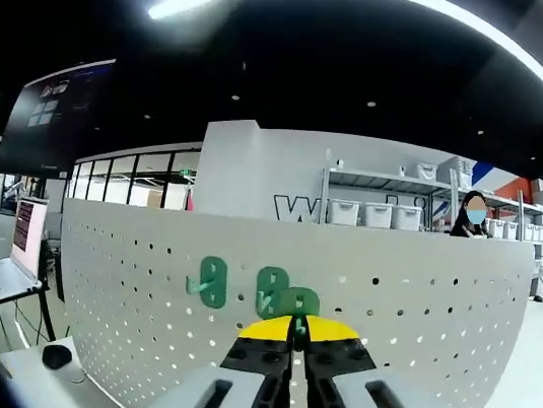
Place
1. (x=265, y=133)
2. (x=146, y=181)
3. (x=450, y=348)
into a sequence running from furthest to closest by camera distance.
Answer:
(x=146, y=181), (x=265, y=133), (x=450, y=348)

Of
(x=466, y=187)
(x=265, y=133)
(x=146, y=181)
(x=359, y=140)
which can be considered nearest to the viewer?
(x=466, y=187)

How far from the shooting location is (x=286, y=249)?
0.16 metres

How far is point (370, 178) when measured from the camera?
213.9 centimetres

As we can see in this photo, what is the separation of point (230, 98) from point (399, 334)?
2.90 metres

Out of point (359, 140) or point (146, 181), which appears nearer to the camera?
point (359, 140)

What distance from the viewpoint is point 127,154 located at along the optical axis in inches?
159.35

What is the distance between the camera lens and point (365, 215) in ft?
6.56

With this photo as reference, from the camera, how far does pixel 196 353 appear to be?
161 mm

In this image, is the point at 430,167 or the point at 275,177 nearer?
the point at 430,167

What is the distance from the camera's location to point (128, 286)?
19.0 centimetres

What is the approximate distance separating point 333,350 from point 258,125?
10.394 feet

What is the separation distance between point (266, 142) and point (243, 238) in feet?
9.37

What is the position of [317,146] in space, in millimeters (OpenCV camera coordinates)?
(597, -772, 2757)

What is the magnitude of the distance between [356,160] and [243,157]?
149.6 centimetres

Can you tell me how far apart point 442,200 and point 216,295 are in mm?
3172

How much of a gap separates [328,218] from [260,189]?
3.490ft

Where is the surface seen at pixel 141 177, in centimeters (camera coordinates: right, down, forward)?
(-279.3, -60.2, 397.5)

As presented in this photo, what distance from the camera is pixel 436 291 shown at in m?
0.12

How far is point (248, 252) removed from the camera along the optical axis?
0.16 meters

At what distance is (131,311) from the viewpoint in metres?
0.18

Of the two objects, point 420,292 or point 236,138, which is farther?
point 236,138

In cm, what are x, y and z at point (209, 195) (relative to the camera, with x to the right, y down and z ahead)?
(-81.3, -11.8, 274.2)
